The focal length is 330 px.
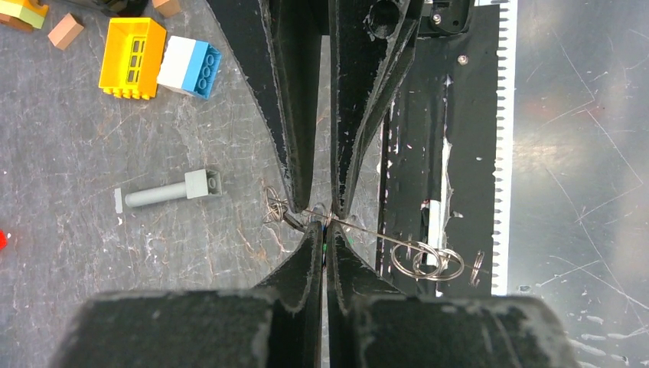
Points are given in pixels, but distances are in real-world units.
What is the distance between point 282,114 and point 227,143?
33.4 cm

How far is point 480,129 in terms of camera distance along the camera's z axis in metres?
0.35

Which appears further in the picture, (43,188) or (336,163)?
(43,188)

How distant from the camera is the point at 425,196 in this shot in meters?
0.36

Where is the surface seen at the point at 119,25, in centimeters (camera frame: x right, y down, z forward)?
(-28.3, -21.5, 44.2)

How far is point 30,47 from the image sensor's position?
0.52m

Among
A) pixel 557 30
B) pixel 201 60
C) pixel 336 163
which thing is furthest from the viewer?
pixel 201 60

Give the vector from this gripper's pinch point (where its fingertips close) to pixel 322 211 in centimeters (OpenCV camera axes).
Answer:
(-0.6, 1.3, 23.5)

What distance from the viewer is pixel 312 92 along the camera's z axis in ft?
0.43

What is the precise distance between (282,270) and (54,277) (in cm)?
54.6

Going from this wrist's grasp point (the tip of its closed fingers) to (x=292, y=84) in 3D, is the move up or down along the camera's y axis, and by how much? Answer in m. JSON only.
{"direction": "up", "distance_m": 0.051}

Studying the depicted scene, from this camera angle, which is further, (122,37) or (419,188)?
(122,37)

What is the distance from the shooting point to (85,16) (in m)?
0.50

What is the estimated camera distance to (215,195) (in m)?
0.41

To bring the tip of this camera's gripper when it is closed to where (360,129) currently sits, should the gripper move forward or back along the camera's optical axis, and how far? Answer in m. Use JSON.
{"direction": "back", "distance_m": 0.043}

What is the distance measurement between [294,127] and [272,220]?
0.30 m

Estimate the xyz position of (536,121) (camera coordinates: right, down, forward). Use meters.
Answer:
(0.212, -0.065, 0.337)

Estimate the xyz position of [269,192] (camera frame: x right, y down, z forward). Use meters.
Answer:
(-0.074, 0.009, 0.402)

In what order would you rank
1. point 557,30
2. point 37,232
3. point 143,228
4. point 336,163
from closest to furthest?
point 336,163 → point 557,30 → point 143,228 → point 37,232

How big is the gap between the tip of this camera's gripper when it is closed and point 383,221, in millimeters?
228

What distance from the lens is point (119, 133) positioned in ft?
1.52

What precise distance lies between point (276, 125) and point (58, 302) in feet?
1.77

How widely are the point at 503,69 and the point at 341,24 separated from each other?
32.9 cm

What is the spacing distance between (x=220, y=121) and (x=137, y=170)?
0.456 feet

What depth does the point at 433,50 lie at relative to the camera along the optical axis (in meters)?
0.37

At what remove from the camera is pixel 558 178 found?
1.077ft

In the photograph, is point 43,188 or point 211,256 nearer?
point 211,256
